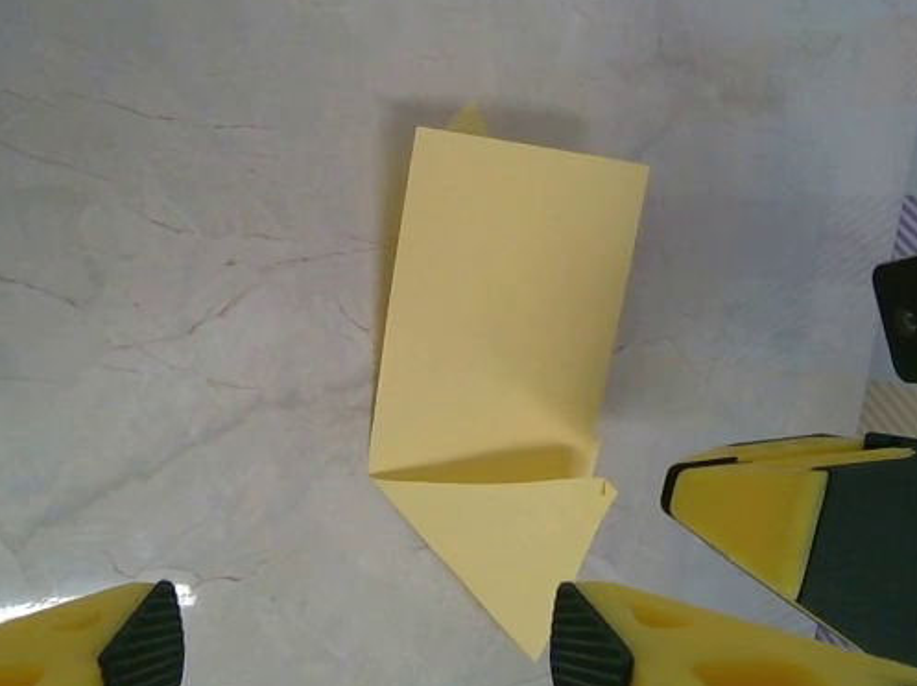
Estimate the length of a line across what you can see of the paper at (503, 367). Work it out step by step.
Physical size: about 15.2 cm
Edge pixels: (477, 597), (530, 146)
Size in the image = sqrt((530 - 477)^2 + (597 - 146)^2) = 454 px
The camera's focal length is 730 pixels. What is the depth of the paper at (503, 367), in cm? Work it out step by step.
Distance from the camera = focal length * physical size / size in the image = 730 * 15.2 / 454 = 24.4 cm
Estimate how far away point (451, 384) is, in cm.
22.4
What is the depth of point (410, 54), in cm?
20.4
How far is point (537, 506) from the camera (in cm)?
24.6
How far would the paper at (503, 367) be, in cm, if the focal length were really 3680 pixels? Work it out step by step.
Distance from the camera = focal length * physical size / size in the image = 3680 * 15.2 / 454 = 123.2 cm
